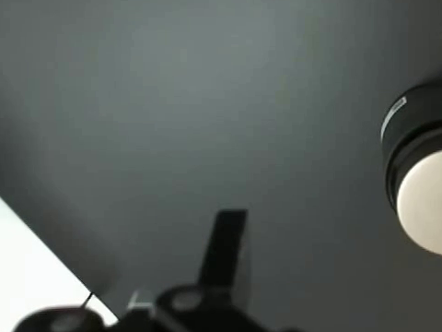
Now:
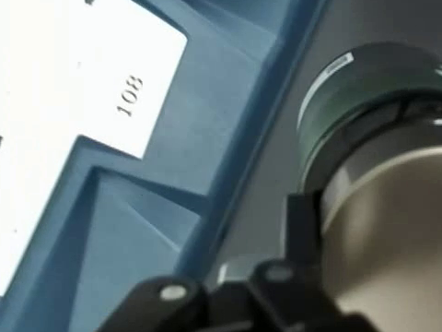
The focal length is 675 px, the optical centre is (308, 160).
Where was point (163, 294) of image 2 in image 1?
on the gripper
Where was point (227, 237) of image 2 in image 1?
out of view
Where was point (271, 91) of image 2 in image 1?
out of view
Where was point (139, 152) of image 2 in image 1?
out of view
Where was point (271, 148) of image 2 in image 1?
out of view
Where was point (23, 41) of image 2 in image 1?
out of view
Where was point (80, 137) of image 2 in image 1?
out of view
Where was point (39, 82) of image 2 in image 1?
out of view
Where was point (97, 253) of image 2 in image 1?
out of view
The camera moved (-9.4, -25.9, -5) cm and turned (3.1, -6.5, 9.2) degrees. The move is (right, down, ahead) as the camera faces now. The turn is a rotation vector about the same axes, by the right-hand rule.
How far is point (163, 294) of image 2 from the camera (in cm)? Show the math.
In image 1: it moves with the camera, so can't triangulate
Depth by eye ≈ 11.3 cm
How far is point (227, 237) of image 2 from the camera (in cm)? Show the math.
In image 1: out of view, so can't triangulate
Depth by eye ≈ 44.5 cm
